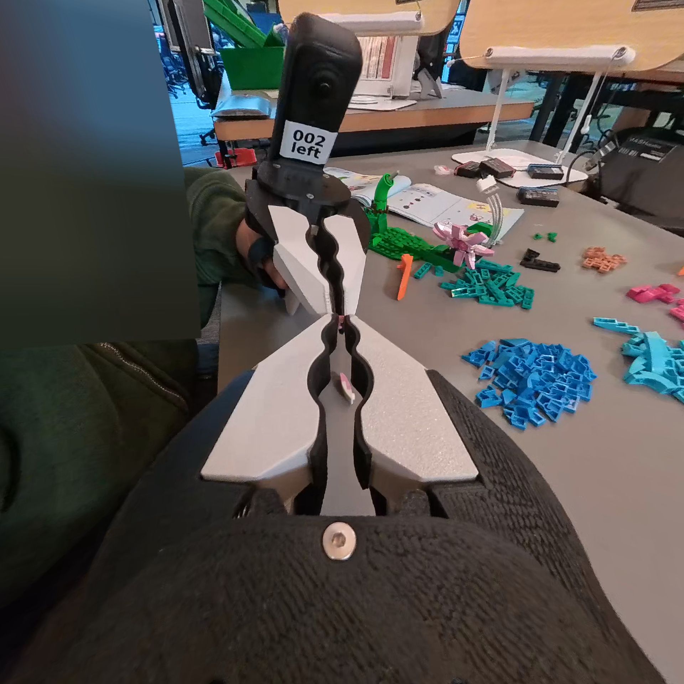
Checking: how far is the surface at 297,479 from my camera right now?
70 millimetres
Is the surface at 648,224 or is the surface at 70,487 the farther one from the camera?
the surface at 648,224
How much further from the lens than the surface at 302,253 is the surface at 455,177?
376 millimetres
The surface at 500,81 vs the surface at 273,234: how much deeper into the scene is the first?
2606 millimetres
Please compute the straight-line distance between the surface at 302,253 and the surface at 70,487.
191 millimetres
